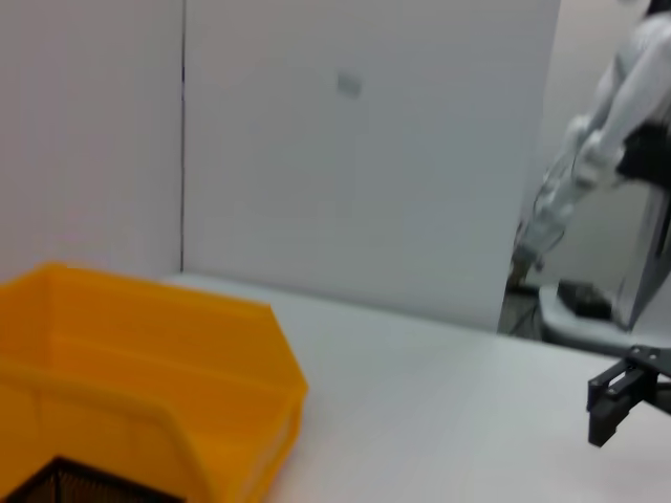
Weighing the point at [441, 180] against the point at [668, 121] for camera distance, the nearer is the point at [441, 180].
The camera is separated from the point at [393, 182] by 712 millimeters.
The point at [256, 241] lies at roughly 774 millimeters from the camera.
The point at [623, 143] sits 1677 millimeters from the camera.
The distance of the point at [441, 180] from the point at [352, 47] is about 171 millimeters.
